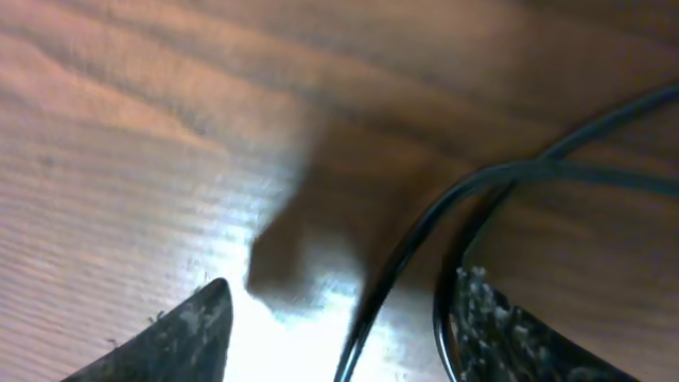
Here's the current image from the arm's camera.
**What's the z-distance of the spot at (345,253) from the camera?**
10.0 cm or so.

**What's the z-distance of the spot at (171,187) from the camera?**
10.4 cm or so.

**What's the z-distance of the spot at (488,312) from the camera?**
7.4 cm or so.

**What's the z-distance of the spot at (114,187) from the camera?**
10.7 cm or so.

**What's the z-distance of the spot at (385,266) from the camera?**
9.9 cm or so.

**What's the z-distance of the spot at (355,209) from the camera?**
9.7 cm or so.

